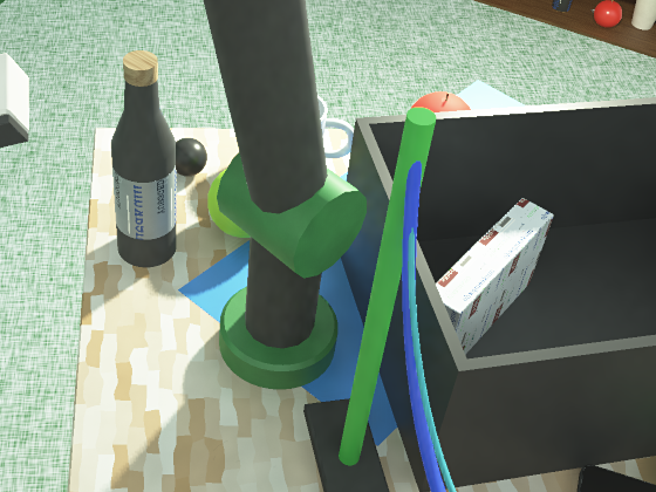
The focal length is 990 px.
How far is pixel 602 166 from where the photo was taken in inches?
41.05

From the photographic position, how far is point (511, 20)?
281.8cm

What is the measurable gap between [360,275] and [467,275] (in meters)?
0.121

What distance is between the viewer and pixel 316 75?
2.535 metres

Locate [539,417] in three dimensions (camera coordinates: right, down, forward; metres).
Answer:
(0.171, 0.139, 0.802)

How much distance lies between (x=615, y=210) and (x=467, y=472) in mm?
401

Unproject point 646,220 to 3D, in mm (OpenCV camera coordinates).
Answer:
(359, -29, 1121)

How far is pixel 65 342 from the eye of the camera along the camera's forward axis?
1852mm

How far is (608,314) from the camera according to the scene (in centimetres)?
101.3

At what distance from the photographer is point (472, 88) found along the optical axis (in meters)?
1.273

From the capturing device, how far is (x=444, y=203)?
1.025 metres

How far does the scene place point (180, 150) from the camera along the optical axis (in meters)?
1.070
